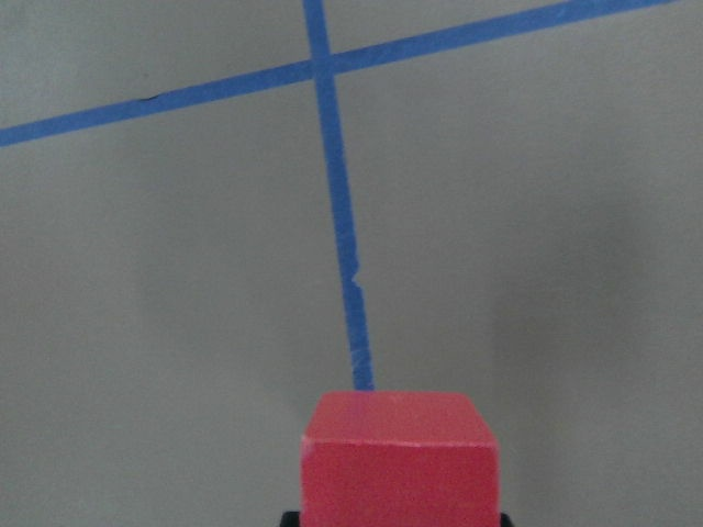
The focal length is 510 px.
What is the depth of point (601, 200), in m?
0.217
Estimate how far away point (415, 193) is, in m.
0.235
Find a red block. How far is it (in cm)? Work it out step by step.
Pixel: (391, 458)
Endpoints: (301, 459), (497, 459)
Apparent size = 497 − 301 = 196 px
True size ≈ 5.0 cm
Distance from the camera = focal length × true size / apparent size = 510 × 5.0 / 196 = 13.0 cm
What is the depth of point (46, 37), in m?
0.283
